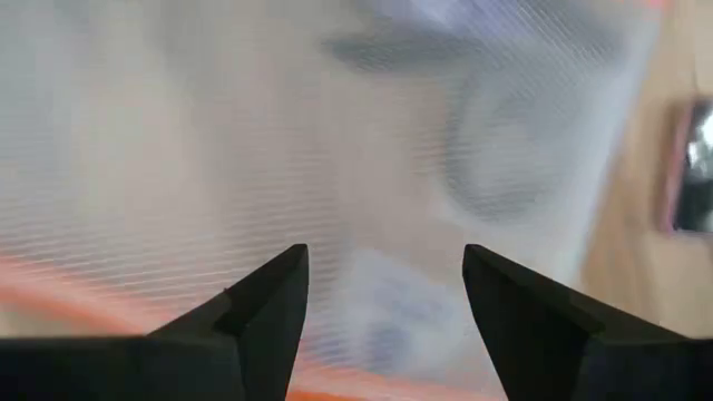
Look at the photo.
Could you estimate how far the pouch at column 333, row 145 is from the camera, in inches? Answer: About 6.6 in
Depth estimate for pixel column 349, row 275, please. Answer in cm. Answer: About 17.3 cm
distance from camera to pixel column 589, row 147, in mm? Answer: About 185 mm
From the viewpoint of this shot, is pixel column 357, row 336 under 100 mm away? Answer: Nope
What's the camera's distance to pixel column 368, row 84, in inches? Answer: About 6.6 in
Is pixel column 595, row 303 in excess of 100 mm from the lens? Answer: Nope
